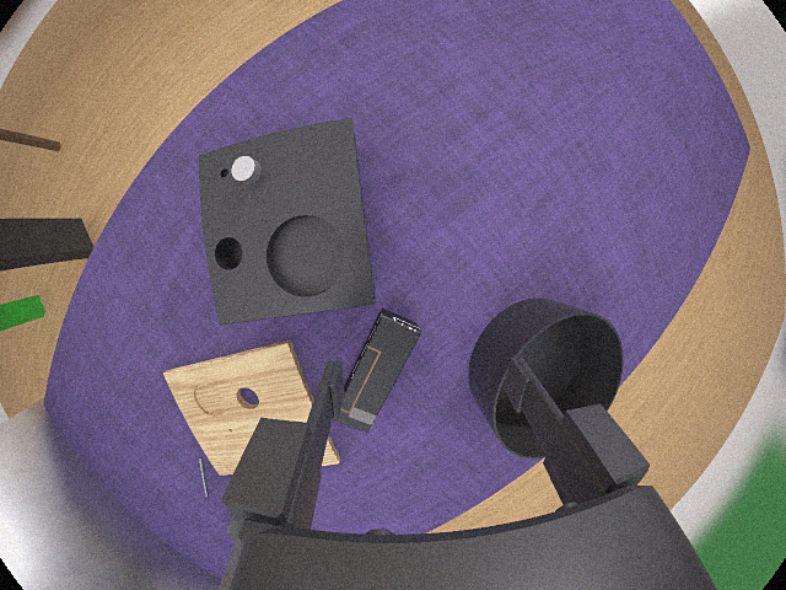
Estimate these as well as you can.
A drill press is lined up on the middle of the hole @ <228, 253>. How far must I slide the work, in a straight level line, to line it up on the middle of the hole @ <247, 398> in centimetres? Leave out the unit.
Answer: 12.7
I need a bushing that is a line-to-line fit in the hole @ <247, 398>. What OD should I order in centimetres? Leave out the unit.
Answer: 2.2
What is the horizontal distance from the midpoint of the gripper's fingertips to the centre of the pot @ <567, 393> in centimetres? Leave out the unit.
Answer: 13.1
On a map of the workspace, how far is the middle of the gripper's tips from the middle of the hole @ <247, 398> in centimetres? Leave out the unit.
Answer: 15.4
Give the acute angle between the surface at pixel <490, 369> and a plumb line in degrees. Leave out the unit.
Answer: 1
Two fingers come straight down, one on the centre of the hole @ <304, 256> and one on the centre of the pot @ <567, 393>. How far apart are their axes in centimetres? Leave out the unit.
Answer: 20.5
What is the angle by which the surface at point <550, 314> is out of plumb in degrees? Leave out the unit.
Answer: 0
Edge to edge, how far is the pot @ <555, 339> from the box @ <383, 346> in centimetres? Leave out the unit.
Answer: 5.4
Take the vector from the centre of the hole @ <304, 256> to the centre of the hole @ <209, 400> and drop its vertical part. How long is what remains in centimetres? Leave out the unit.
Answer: 17.2
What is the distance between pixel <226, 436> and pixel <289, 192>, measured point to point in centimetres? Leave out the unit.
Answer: 23.3
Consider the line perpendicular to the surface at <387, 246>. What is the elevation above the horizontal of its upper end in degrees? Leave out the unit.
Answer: 90
